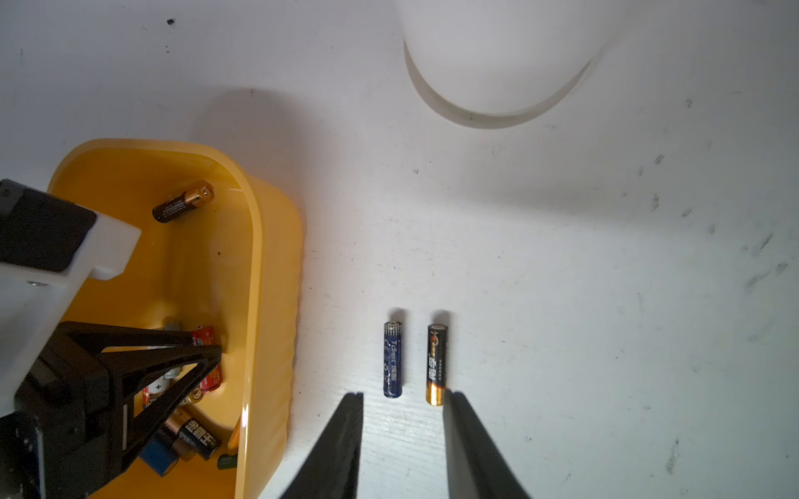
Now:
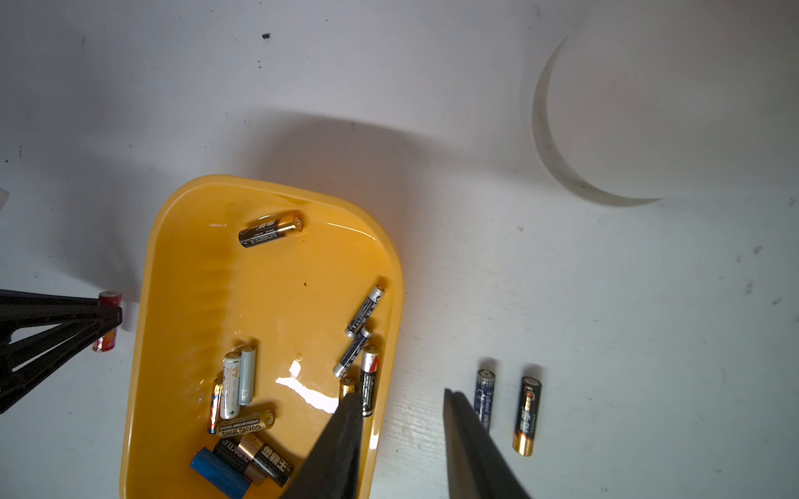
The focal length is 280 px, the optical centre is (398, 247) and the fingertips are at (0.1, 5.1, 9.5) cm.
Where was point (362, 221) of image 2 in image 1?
[226, 168]
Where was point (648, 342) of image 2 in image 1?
[557, 274]
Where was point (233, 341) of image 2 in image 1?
[160, 318]
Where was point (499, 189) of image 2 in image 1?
[391, 135]
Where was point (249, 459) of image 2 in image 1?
[175, 434]
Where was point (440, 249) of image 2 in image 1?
[340, 203]
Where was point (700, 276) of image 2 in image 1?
[603, 195]
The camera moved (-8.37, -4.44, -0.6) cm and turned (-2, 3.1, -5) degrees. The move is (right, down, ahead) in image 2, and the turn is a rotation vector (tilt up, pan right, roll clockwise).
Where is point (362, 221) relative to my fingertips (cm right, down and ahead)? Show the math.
In image 1: (226, 168)
Lens distortion: small
Without the rotation = (226, 168) rotated by (2, -3.1, 5) degrees = (211, 138)
Parallax in x = 211 - 362 = -151 px
Pixels from centre = 211 - 398 = -187 px
Depth = (focal length * move right - pixels from centre * move ahead) / parallax = (280 * (-8.37) - (-187) * (-0.6)) / (-151) = (-2343.6 - 112.2) / (-151) = -2455.8 / (-151) = 16.3 cm
Right of the camera = (x - centre x) * depth / focal length = (362 - 398) * 16.3 / 280 = -2.1 cm
Down from the camera = (y - centre y) * depth / focal length = (221 - 247) * 16.3 / 280 = -1.5 cm
Offset = (right, down, depth) - fingertips = (-2.1, -1.5, 16.3) - (0.1, 5.1, 9.5) = (-2.2, -6.6, 6.8) cm
Would the fingertips close on that exact spot? no
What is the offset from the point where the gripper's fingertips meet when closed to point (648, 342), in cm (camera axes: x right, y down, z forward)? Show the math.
In image 1: (557, 274)
Lens distortion: small
Without the rotation = (557, 274) rotated by (2, -3.1, 5) degrees = (535, 276)
Parallax in x = 535 - 648 = -113 px
Pixels from centre = 535 - 398 = 137 px
Depth = (focal length * move right - pixels from centre * move ahead) / parallax = (280 * (-8.37) - 137 * (-0.6)) / (-113) = (-2343.6 - (-82.2)) / (-113) = -2261.4 / (-113) = 20.0 cm
Right of the camera: about 17.9 cm
Down from the camera: about 6.4 cm
Offset = (right, down, depth) - fingertips = (17.9, 6.4, 20.0) - (0.1, 5.1, 9.5) = (17.8, 1.3, 10.5) cm
Would the fingertips close on that exact spot? no
